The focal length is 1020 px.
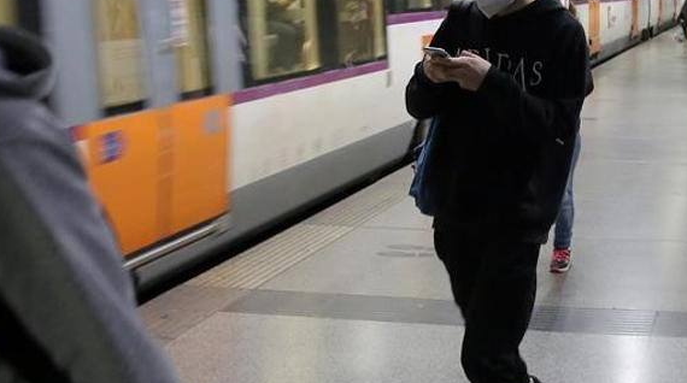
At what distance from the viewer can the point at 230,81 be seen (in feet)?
19.9

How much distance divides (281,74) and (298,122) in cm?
39

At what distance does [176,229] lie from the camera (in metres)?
5.54

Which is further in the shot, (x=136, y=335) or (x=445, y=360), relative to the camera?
(x=445, y=360)

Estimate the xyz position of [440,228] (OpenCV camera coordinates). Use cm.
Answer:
(30, 11, 314)

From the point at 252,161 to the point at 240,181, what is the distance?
20 cm

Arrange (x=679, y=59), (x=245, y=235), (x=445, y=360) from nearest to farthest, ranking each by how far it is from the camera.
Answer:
1. (x=445, y=360)
2. (x=245, y=235)
3. (x=679, y=59)

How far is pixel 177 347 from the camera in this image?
499 centimetres

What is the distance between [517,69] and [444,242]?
58 cm

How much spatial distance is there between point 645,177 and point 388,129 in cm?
229

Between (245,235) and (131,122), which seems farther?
(245,235)

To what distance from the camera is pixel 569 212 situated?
5.95 m

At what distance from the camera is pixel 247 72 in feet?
20.6

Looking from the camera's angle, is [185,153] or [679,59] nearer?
[185,153]

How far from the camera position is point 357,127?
7.99 metres

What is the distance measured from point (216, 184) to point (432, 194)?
2.99 metres

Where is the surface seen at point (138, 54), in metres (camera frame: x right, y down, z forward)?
(-1.00, -0.68, 5.20)

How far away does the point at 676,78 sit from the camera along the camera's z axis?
1729cm

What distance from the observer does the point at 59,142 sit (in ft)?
4.02

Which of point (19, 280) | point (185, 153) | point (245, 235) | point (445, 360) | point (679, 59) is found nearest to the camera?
point (19, 280)

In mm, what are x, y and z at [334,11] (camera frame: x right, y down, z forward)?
(-60, -1313, 7501)

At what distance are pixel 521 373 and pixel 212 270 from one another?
2988mm

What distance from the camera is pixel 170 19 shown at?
18.1 feet
